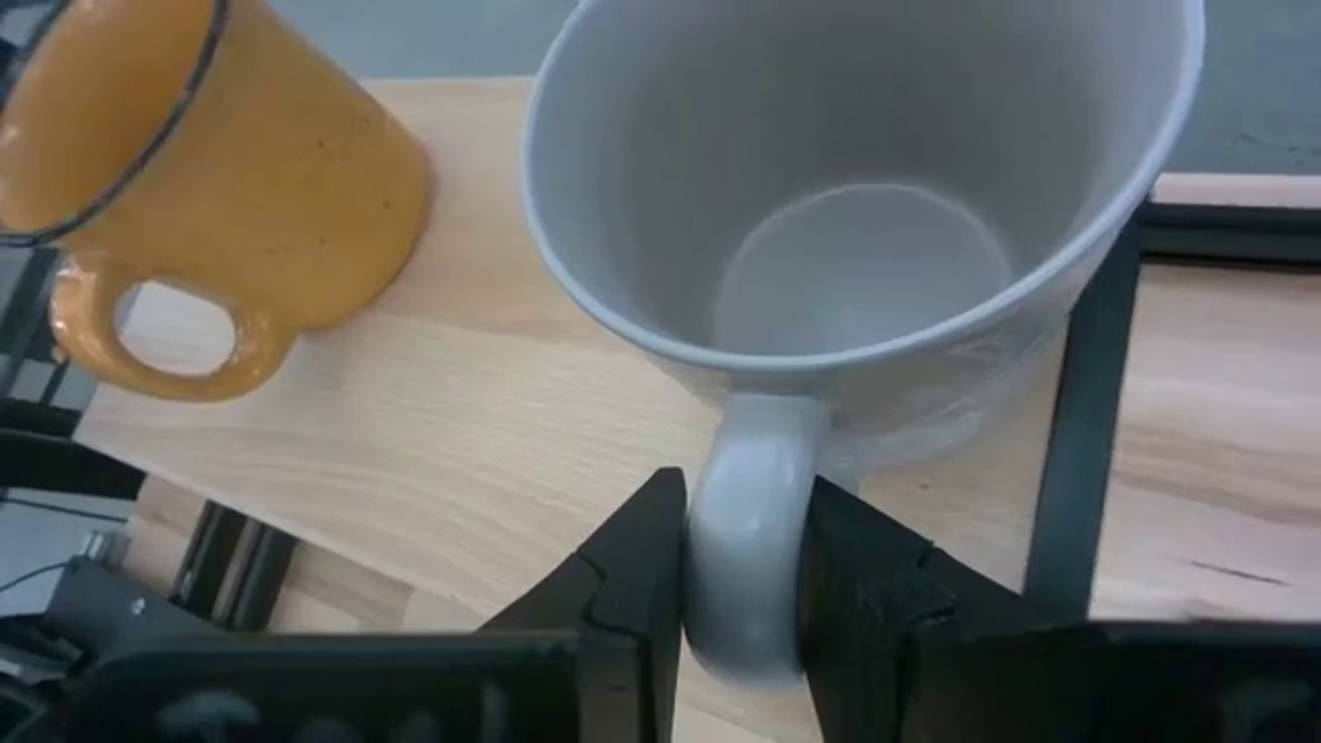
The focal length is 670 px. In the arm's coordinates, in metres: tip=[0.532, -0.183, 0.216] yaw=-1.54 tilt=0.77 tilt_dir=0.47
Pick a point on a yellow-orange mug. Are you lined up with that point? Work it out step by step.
Yellow-orange mug: pixel (197, 176)
Going straight down, the gripper lands at: (727, 488)
Error right in the picture ≈ -0.147 m
Error up in the picture ≈ 0.093 m
Picture right, in the arm's axes = (cos(yaw), sin(yaw)) = (cos(-1.54), sin(-1.54)) = (0.031, -1.000)
Picture up, in the arm's axes = (-sin(yaw), cos(yaw)) = (1.000, 0.031)
Move = error right · picture right + error up · picture up = -0.147 · (0.031, -1.000) + 0.093 · (1.000, 0.031) = (0.088, 0.150) m
New position = tip + move = (0.532, -0.183) + (0.088, 0.150) = (0.620, -0.033) m
Length of the move = √(0.088² + 0.150²) = 0.174 m
Lined up (within 0.02 m)? 0.174 ≥ 0.02, so no
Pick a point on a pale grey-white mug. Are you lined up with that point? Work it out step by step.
Pale grey-white mug: pixel (867, 186)
Going straight down, the gripper lands at: (727, 488)
Error right in the picture ≈ 0.024 m
Error up in the picture ≈ 0.085 m
Picture right, in the arm's axes = (cos(yaw), sin(yaw)) = (cos(-1.54), sin(-1.54)) = (0.031, -1.000)
Picture up, in the arm's axes = (-sin(yaw), cos(yaw)) = (1.000, 0.031)
Move = error right · picture right + error up · picture up = 0.024 · (0.031, -1.000) + 0.085 · (1.000, 0.031) = (0.086, -0.021) m
New position = tip + move = (0.532, -0.183) + (0.086, -0.021) = (0.618, -0.204) m
Length of the move = √(0.086² + (-0.021)²) = 0.089 m
Lined up (within 0.02 m)? 0.089 ≥ 0.02, so no
